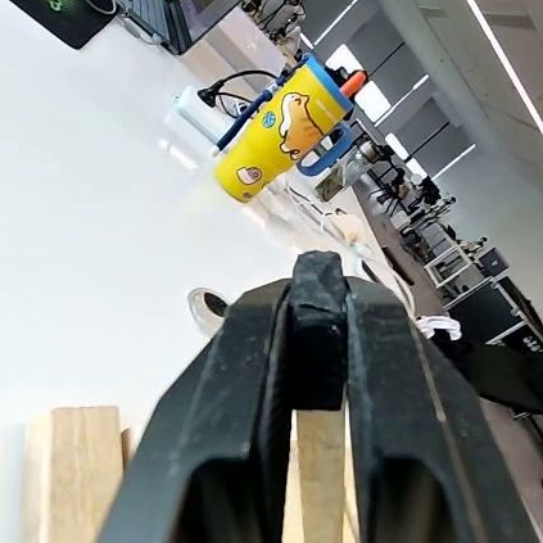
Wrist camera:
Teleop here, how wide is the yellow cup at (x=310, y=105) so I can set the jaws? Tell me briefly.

Maybe 8.1 cm.

